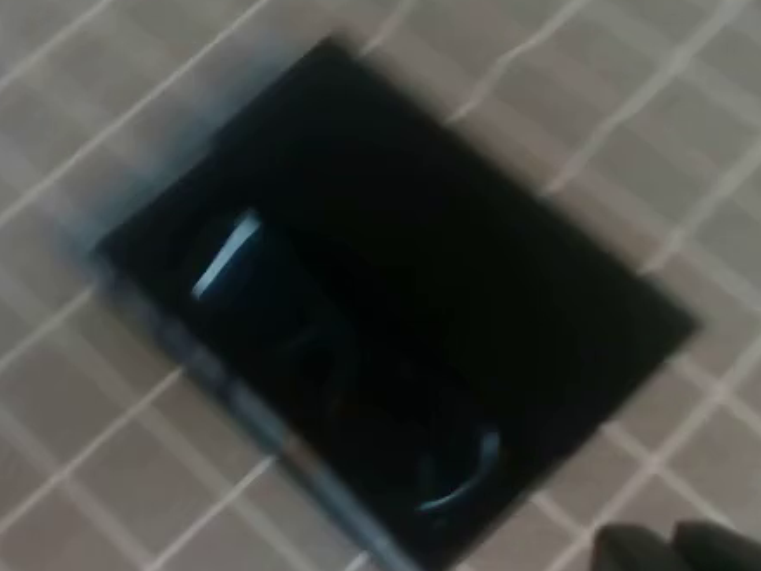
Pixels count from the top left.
> Does a 0.07 metres opening suffice to grasp the case across its width?
1. Yes 2. No
2.
